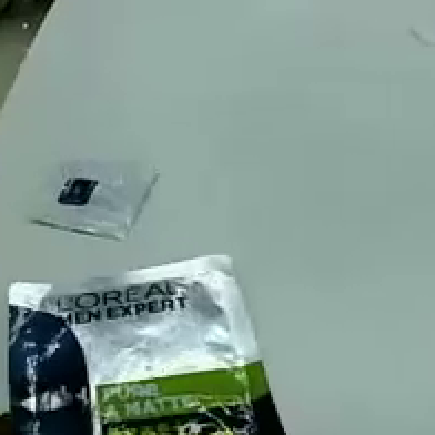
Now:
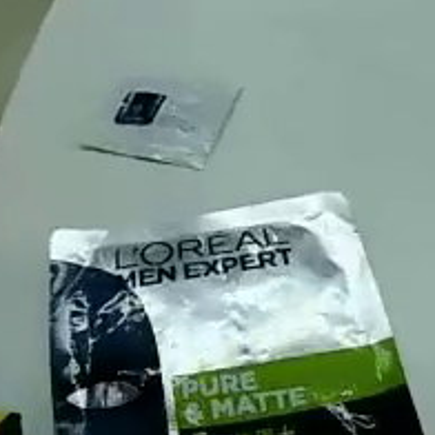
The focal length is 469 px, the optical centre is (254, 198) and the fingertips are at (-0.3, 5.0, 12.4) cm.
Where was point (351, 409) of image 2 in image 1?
[228, 411]
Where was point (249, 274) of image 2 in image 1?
[154, 315]
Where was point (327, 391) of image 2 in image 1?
[210, 398]
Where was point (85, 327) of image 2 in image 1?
[34, 353]
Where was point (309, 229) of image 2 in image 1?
[201, 283]
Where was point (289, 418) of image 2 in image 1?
[181, 416]
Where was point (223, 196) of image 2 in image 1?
[138, 259]
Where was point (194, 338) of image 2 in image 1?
[113, 360]
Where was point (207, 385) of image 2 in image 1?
[122, 392]
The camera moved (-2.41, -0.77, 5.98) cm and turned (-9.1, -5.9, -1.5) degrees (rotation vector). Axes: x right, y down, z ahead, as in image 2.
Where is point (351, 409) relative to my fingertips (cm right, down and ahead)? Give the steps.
In image 1: (228, 411)
Lens distortion: large, but it has little effect on this depth
With the camera's turn undone = (228, 411) rotated by (9.1, 5.9, 1.5) degrees = (272, 326)
Shift in y = 326 − 409 = -83 px
Pixels from centre = 326 − 198 = 128 px
Depth = (focal length × move down − pixels from centre × move ahead) / shift = (469 × (-0.77) − 128 × 5.98) / (-83) = (-361.13 − 765.44) / (-83) = -1126.57 / (-83) = 13.6 cm
Right of the camera ≈ 3.1 cm
Down from the camera ≈ 6.7 cm
From the fingertips = (right, down, depth) − fingertips = (3.1, 6.7, 13.6) − (-0.3, 5.0, 12.4) = (3.4, 1.7, 1.2) cm
Between the fingers? maybe
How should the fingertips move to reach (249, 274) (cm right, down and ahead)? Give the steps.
In image 1: (154, 315)
Lens distortion: too large to triangulate
Depth ≈ 17.0 cm
Right of the camera = (x − centre x) × depth / focal length = (249 − 254) × 17.0 / 469 = -0.2 cm
Down from the camera = (y − centre y) × depth / focal length = (274 − 198) × 17.0 / 469 = 2.8 cm
From the fingertips = (right, down, depth) − fingertips = (-0.2, 2.8, 17.0) − (-0.3, 5.0, 12.4) = (0.1, -2.2, 4.6) cm
Between the fingers? no
